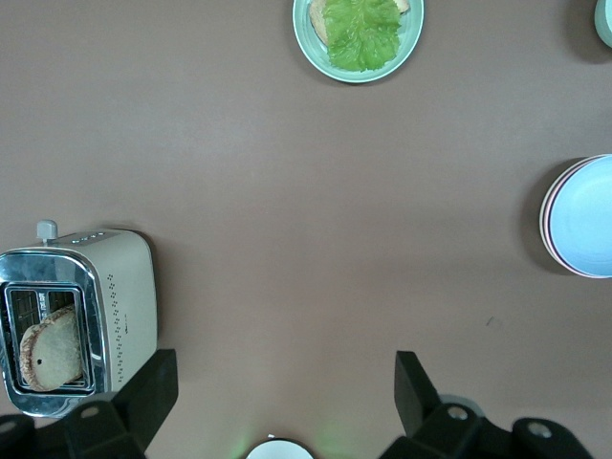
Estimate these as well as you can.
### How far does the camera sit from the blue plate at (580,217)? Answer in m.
0.605 metres.

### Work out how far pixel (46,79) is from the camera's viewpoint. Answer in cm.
60.7 centimetres.

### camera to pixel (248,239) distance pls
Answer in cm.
63.9 centimetres.

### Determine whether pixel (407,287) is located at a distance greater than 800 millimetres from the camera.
No.

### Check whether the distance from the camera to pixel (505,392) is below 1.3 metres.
Yes.

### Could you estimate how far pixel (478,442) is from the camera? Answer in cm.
9.6 centimetres.

